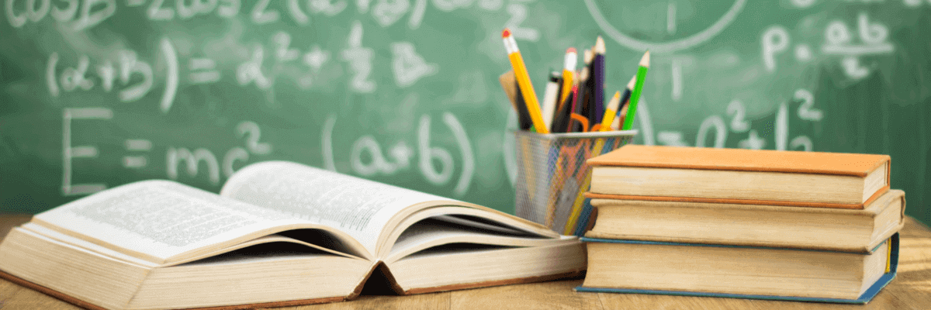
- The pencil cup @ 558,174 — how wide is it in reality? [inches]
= 3.7
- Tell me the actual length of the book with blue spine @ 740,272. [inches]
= 8.1
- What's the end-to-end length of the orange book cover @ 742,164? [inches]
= 8.1
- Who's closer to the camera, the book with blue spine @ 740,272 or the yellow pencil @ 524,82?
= book with blue spine
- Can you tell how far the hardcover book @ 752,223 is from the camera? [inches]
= 24.3
